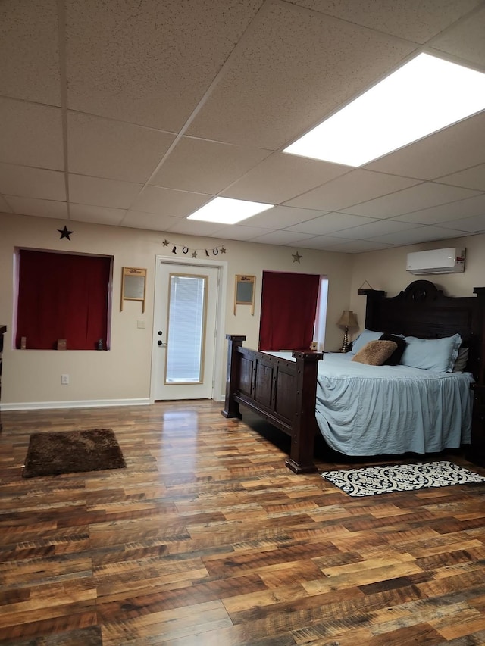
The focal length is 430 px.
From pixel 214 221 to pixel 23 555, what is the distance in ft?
11.8

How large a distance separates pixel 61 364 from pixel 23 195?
2.23m

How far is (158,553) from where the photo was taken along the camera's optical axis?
2.43m

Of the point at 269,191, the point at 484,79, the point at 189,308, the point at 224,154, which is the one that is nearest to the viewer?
the point at 484,79

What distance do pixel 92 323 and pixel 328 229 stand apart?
3.27m

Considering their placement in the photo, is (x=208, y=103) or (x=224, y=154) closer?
(x=208, y=103)

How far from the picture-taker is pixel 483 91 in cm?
179

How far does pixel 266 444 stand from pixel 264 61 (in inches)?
143

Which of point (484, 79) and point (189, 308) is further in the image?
point (189, 308)

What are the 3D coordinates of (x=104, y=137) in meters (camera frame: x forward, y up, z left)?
(2.49, 1.07, 0.80)

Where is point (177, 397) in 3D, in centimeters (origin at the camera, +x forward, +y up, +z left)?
(616, -106, 93)

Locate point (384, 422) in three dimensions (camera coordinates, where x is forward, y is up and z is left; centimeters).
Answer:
(402, -93, -133)

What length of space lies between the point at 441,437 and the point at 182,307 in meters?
3.62

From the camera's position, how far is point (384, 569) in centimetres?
239

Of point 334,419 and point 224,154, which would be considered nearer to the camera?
point 224,154

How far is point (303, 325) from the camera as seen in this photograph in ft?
22.5

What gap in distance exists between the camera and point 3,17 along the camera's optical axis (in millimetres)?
1464

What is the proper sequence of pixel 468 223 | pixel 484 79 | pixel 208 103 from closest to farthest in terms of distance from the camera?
pixel 484 79, pixel 208 103, pixel 468 223

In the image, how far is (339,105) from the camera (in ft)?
6.56

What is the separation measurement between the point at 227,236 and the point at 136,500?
12.4 feet

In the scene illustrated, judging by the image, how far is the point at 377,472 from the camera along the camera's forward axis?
3.85m

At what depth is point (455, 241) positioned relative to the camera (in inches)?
200

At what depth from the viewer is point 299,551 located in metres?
2.54
